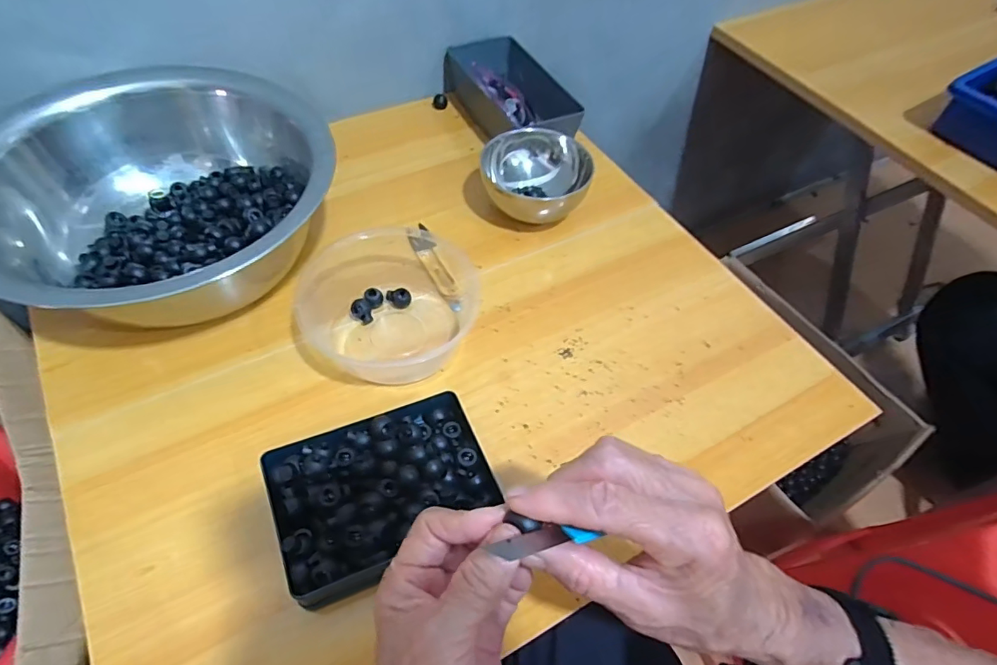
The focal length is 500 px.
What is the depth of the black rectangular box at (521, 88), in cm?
59.7
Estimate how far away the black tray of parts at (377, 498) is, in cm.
35.1
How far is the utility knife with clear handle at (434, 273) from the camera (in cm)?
48.7
